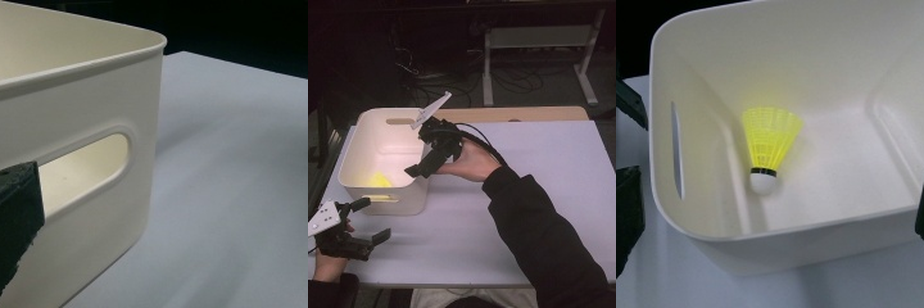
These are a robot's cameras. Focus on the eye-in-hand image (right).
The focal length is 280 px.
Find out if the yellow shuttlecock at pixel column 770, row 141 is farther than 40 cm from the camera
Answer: No.
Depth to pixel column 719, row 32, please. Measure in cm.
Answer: It's roughly 23.0 cm from the lens.
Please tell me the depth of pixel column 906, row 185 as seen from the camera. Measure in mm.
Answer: About 295 mm.
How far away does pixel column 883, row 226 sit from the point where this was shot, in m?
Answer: It's about 0.152 m away.
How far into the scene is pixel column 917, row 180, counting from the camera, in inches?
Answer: Its depth is about 11.7 in.
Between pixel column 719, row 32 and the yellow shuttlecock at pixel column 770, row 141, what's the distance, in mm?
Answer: Estimated: 110 mm.
